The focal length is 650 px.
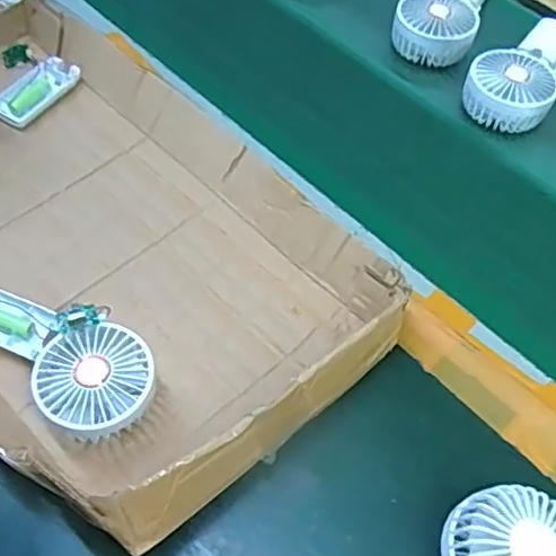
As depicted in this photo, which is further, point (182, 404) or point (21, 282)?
point (21, 282)

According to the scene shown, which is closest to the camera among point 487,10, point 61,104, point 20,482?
point 20,482

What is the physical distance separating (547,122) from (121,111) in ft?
1.438

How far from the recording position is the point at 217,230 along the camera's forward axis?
60.4 cm

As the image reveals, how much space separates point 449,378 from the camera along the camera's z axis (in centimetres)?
53.4

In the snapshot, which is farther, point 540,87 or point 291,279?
point 540,87

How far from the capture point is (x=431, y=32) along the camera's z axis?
2.439 feet

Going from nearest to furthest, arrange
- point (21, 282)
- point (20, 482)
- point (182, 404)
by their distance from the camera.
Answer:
point (20, 482)
point (182, 404)
point (21, 282)

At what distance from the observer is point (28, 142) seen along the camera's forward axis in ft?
2.152

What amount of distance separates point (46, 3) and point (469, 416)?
1.918 ft

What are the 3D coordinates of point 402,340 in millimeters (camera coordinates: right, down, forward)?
(102, 54, 546)

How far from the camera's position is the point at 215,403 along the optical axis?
1.649 ft

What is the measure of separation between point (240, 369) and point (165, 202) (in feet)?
0.613

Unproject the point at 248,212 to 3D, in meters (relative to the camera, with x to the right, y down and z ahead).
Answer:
(-0.029, -0.057, 0.612)

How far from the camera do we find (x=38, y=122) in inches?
26.52

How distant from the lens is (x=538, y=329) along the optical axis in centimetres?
59.8

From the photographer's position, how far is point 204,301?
0.566 metres

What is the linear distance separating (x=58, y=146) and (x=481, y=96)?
426mm

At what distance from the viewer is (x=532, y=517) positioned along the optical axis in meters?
0.417

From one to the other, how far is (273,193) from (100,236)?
6.29 inches

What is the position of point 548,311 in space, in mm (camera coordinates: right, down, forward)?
(242, 34, 601)

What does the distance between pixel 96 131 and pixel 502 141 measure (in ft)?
1.355

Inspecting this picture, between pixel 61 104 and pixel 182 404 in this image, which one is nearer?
pixel 182 404
